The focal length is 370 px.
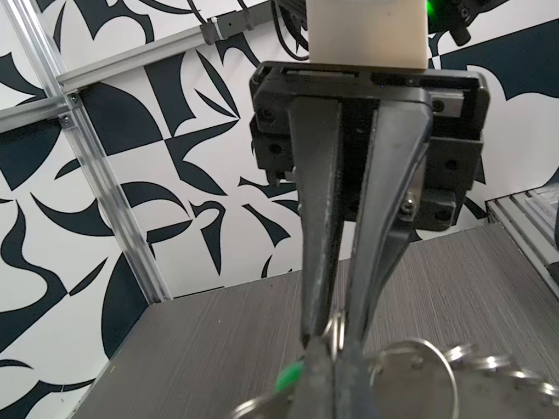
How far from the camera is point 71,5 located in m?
0.67

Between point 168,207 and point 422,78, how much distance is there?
0.73 metres

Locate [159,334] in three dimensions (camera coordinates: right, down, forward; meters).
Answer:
(-0.208, 0.203, 0.736)

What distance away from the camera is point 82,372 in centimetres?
71.4

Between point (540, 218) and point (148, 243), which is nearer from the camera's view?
point (540, 218)

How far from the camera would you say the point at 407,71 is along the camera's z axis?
140 millimetres

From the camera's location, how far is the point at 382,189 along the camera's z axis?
11.8 centimetres

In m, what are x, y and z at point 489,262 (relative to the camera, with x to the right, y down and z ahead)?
(0.329, 0.077, 0.551)

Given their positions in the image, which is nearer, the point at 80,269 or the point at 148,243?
the point at 80,269

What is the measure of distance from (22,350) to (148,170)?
0.33 meters

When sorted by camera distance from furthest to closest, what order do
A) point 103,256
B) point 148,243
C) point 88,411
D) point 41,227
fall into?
point 148,243 → point 103,256 → point 41,227 → point 88,411

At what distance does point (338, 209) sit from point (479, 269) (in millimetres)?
517

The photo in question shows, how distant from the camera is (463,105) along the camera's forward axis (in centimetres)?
13.7

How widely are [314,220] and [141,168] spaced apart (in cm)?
73.3

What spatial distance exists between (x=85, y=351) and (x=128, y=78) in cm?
45.7

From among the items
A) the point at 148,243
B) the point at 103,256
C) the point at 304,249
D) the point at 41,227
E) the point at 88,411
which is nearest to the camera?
the point at 304,249

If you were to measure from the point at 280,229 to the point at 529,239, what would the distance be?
46.0 cm

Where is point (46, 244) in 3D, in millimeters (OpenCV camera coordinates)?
(-381, 47, 686)

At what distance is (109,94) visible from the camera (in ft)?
2.40

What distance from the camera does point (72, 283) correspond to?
2.369 feet

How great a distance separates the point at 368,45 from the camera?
138 mm

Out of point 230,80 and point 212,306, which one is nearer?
point 230,80

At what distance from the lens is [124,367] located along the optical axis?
69.8 centimetres
